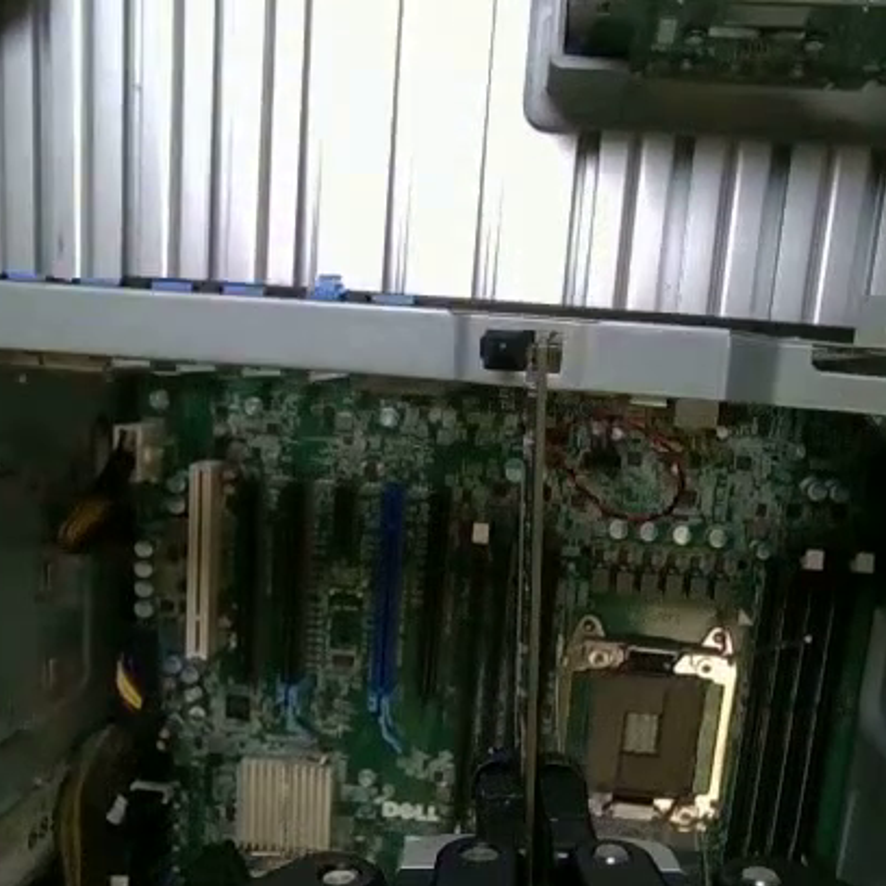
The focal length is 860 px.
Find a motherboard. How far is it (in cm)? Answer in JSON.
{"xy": [335, 526], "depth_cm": 37.2}
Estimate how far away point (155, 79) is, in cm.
36.1
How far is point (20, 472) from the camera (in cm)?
30.2
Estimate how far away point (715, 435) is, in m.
0.355
